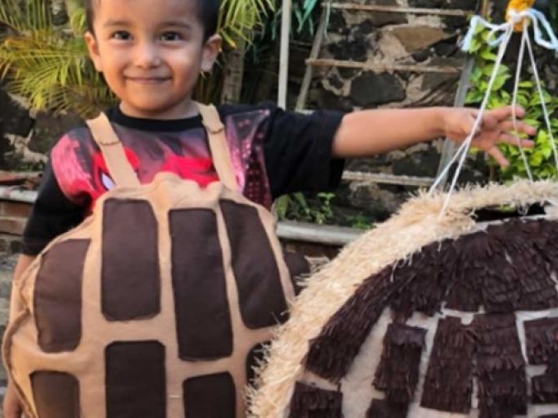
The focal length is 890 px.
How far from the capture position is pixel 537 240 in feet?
2.93

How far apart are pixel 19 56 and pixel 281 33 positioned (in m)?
1.17

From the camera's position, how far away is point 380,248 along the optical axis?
94cm

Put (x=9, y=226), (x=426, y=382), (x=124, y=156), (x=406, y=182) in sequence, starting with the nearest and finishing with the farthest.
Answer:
1. (x=426, y=382)
2. (x=124, y=156)
3. (x=406, y=182)
4. (x=9, y=226)

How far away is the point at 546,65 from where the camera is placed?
3672 millimetres

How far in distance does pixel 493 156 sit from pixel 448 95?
2.63 metres

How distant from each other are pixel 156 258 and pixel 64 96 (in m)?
3.18

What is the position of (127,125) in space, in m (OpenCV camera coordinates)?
(-0.22, -0.12, 1.32)

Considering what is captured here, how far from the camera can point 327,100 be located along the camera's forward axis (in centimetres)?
399

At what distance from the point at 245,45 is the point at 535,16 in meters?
2.82

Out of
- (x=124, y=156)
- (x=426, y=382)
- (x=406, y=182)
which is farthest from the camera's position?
(x=406, y=182)

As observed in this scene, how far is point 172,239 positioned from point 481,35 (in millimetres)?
2672

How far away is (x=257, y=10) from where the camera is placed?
11.7 ft

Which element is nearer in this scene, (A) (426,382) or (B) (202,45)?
(A) (426,382)

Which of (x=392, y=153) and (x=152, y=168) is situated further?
(x=392, y=153)

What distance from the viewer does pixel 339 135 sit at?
137 cm

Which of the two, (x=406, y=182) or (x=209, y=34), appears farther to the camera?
(x=406, y=182)

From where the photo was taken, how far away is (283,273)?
1038 mm

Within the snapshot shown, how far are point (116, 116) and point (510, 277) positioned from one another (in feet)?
2.31

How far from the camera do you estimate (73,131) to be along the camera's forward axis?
1.31m

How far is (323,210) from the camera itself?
3.90 meters

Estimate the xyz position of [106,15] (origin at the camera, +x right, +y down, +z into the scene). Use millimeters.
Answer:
(-236, -265, 1217)

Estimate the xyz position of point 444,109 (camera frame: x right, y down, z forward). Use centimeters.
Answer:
(23, -14, 122)
